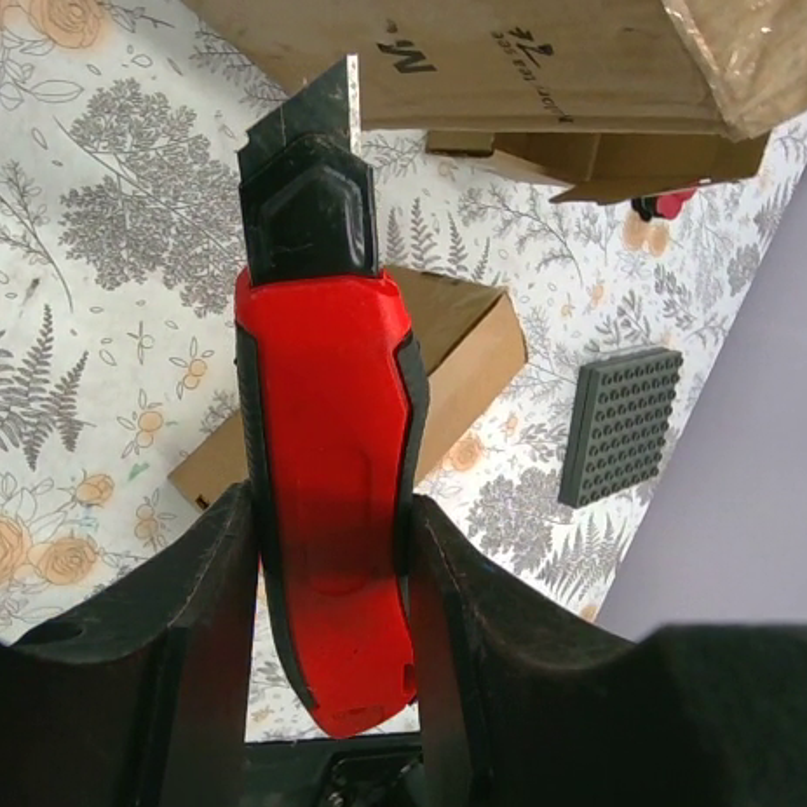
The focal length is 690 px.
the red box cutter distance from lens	109 millimetres.
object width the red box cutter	33 millimetres.
